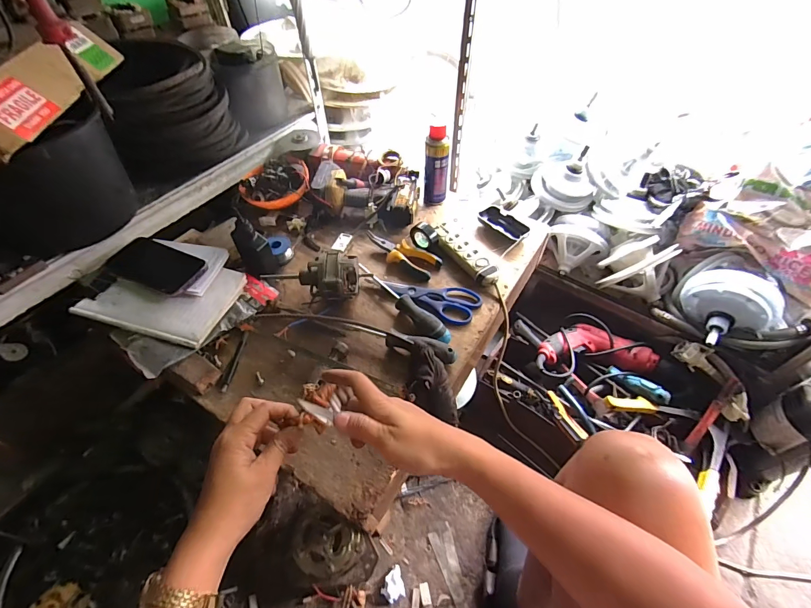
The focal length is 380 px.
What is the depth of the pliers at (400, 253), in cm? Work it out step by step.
Edges: (367, 234), (439, 269)
Real size across the view: about 15.6 cm
Apparent size = sqrt((439 - 367)^2 + (269 - 234)^2) = 80 px
Depth = focal length * real size / apparent size = 380 * 15.6 / 80 = 74.1 cm
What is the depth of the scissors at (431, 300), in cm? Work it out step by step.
Edges: (380, 287), (481, 299)
Real size across the view: about 18.1 cm
Apparent size = sqrt((481 - 380)^2 + (299 - 287)^2) = 102 px
Depth = focal length * real size / apparent size = 380 * 18.1 / 102 = 67.4 cm
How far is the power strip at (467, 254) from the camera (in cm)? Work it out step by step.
Edges: (438, 224), (494, 283)
Real size across the view: about 15.5 cm
Apparent size = sqrt((494 - 438)^2 + (283 - 224)^2) = 81 px
Depth = focal length * real size / apparent size = 380 * 15.5 / 81 = 72.7 cm
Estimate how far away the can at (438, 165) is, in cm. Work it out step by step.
Edges: (438, 125), (435, 205)
Real size across the view: about 17.1 cm
Apparent size = sqrt((438 - 435)^2 + (205 - 125)^2) = 80 px
Depth = focal length * real size / apparent size = 380 * 17.1 / 80 = 81.2 cm
